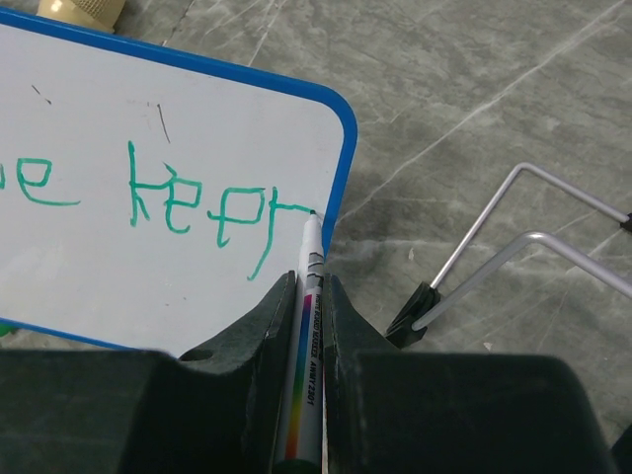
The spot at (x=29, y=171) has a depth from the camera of 215 millimeters.
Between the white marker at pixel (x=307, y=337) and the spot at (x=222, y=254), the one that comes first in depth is the white marker at pixel (x=307, y=337).
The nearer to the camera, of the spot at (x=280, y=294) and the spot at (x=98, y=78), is the spot at (x=280, y=294).
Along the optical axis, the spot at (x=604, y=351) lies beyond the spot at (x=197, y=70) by 70 millimeters.
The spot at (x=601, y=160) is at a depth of 243 millimeters.
